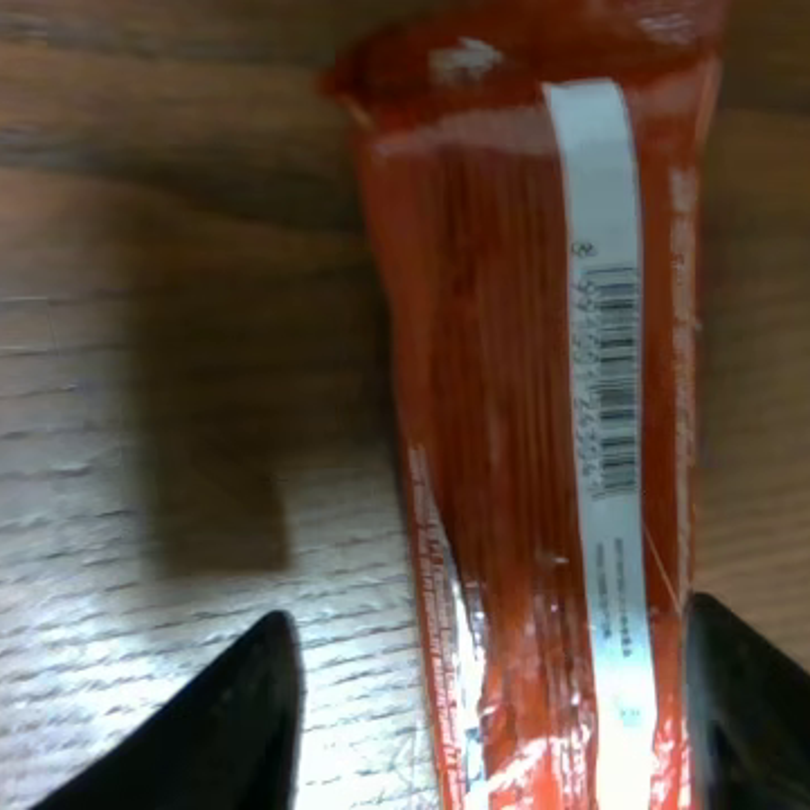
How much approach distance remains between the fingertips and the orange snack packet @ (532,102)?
2.5 centimeters

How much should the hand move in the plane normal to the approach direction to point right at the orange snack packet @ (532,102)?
right: 0.7 centimeters, up: 6.7 centimeters

